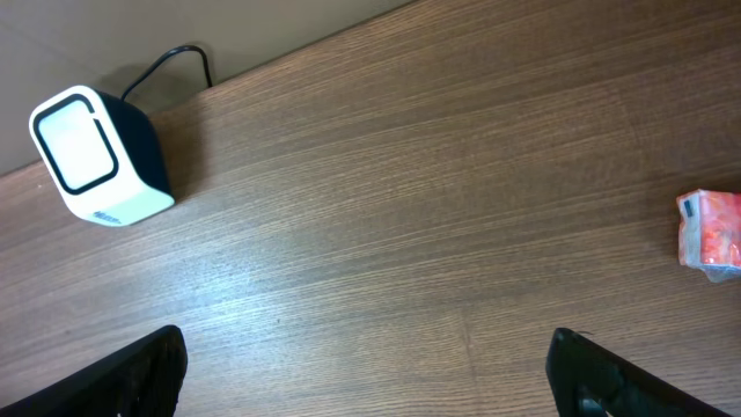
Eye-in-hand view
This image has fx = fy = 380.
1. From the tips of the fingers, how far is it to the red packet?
28.2 cm
